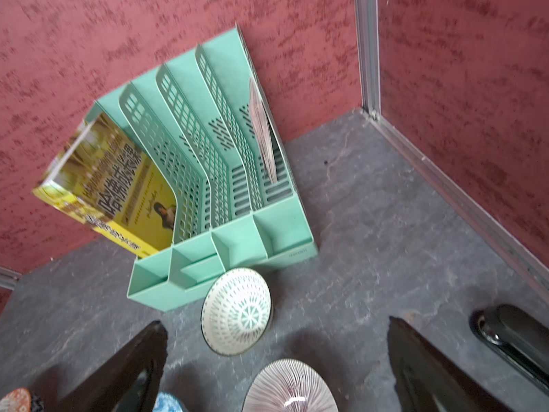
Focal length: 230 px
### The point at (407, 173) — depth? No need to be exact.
44 centimetres

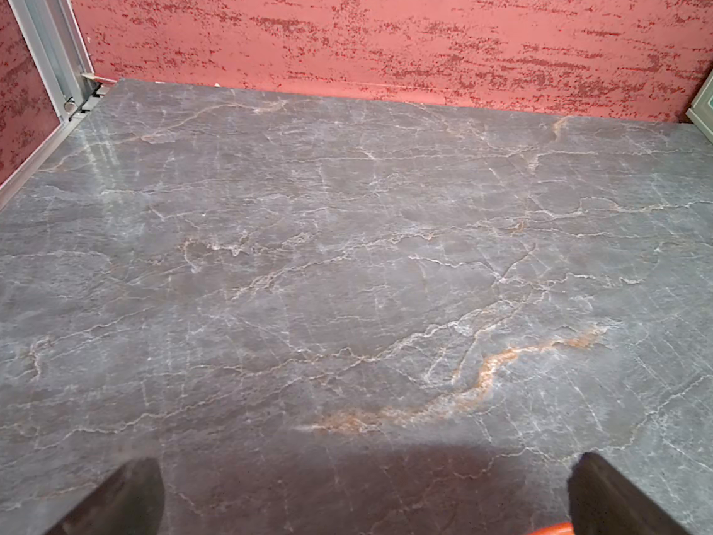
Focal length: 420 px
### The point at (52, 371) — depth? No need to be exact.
21 centimetres

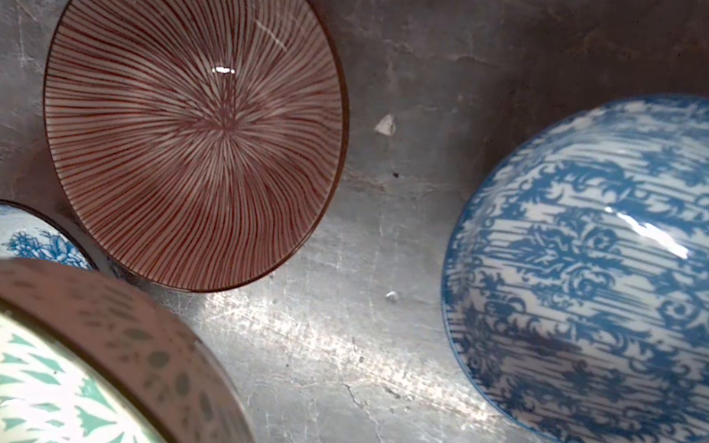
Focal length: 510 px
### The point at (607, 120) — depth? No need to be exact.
20 centimetres

